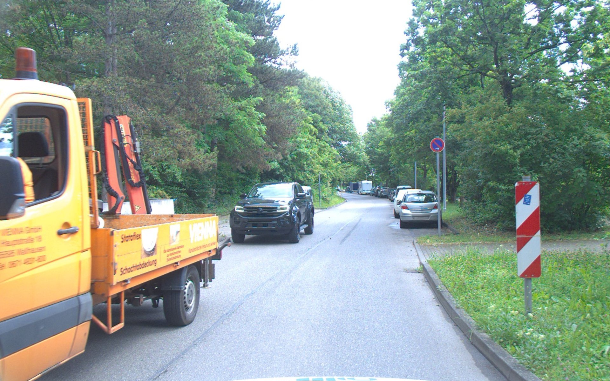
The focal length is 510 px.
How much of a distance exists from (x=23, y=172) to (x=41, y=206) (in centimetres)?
30

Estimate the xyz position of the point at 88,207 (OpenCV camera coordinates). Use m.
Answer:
(-1.67, 0.15, 3.86)

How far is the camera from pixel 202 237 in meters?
6.06

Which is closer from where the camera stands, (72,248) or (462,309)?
(72,248)

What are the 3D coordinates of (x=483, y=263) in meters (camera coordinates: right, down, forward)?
(3.07, 1.28, 9.08)

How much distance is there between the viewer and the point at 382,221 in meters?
25.2

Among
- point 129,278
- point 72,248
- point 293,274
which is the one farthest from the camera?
point 293,274

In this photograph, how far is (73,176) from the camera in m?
4.17

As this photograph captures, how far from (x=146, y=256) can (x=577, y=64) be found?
47.6 ft

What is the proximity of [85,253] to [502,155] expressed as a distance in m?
12.8

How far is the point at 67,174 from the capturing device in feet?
13.8

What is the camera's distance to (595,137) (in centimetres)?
1411

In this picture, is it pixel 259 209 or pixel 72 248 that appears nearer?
pixel 72 248

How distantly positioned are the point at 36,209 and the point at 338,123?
242ft

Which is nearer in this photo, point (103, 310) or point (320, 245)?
point (103, 310)

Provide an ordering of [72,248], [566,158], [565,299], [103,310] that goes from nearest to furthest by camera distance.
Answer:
[72,248], [103,310], [565,299], [566,158]

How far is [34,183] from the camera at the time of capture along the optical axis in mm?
3039

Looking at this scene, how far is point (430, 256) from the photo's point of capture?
38.1 feet

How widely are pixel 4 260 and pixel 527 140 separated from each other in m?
13.9

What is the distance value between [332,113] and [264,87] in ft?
153

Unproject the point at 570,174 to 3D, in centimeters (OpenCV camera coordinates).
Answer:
(724, -34, 1425)

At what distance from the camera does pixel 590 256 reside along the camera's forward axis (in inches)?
360

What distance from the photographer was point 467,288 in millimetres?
7082
